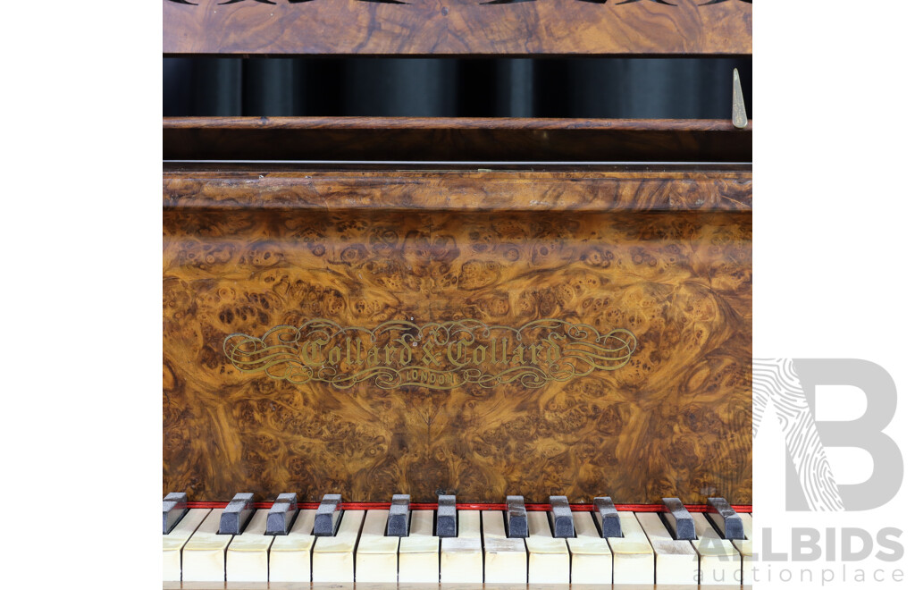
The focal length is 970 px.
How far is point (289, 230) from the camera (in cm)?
58.6
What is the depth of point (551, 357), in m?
0.591
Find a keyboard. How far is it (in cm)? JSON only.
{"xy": [455, 543], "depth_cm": 54.4}
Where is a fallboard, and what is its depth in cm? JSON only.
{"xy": [456, 332], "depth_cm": 59.0}
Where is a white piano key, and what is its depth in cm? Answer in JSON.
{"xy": [294, 551], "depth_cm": 53.7}
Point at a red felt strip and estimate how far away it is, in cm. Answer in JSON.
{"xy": [499, 506], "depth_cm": 59.3}
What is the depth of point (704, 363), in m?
0.592
